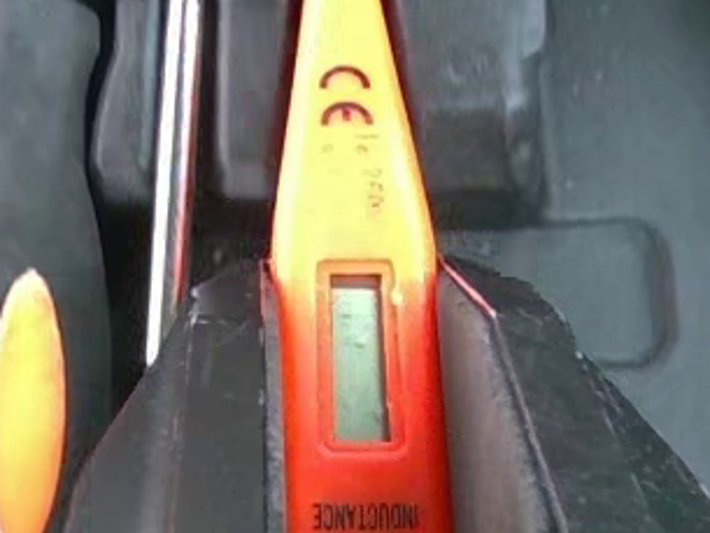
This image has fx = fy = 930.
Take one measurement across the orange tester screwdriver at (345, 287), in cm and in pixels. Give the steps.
Physical size ≈ 1.6 cm
Opposite edges: (276, 289), (434, 285)
Apparent size = √((434 - 276)² + (289 - 285)²) = 158 px
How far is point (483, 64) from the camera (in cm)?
10.5
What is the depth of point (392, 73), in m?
0.104
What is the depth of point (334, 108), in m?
0.100
